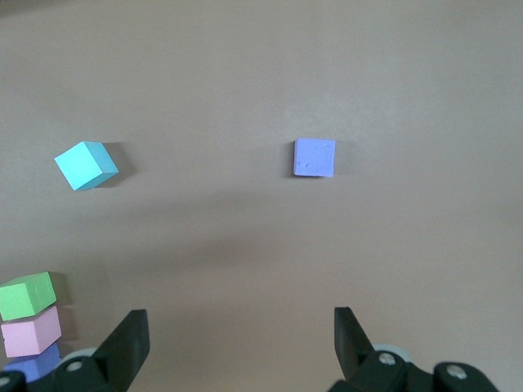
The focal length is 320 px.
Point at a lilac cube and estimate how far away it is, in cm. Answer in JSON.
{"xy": [315, 157], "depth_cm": 50.9}
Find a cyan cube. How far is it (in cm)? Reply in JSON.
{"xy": [86, 164], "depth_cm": 51.8}
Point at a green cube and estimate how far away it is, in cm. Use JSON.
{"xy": [27, 296], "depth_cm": 53.8}
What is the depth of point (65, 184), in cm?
58.3
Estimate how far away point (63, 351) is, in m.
0.62
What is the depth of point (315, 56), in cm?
54.9
